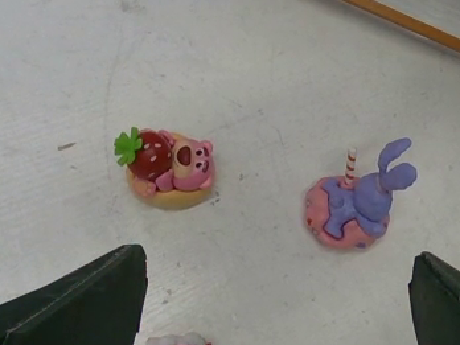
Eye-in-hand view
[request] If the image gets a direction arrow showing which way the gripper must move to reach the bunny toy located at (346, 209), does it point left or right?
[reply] right
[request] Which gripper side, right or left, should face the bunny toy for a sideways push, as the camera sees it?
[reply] right
